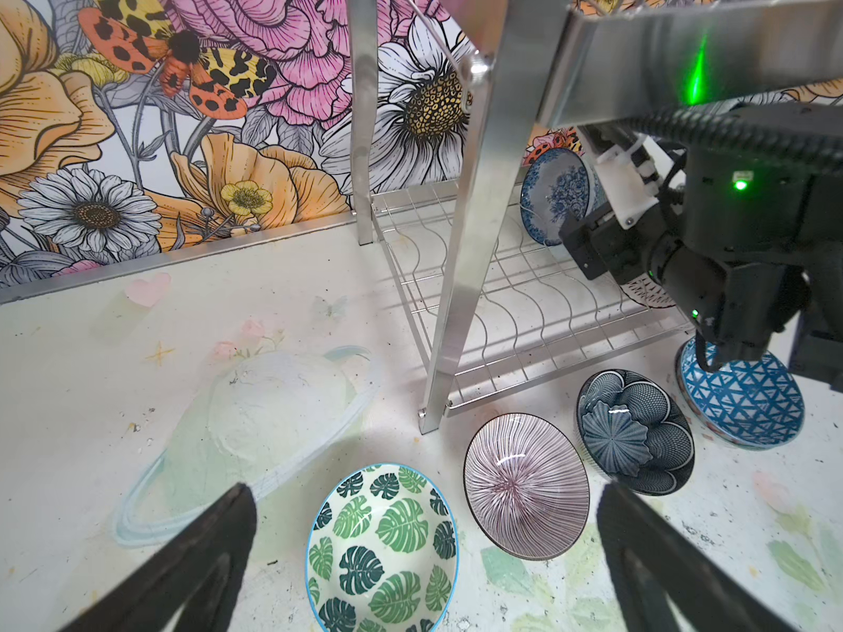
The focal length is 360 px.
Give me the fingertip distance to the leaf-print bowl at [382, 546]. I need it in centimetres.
28.2 cm
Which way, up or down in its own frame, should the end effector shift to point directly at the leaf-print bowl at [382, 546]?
down
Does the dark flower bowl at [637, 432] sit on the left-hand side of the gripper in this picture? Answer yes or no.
no
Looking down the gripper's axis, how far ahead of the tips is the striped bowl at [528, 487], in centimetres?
17.7 cm
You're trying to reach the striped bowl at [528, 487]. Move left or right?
right
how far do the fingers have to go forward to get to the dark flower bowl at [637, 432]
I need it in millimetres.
222 mm
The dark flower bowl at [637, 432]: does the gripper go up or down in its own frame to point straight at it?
down
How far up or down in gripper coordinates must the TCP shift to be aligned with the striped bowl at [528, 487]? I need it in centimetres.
down: 22.4 cm
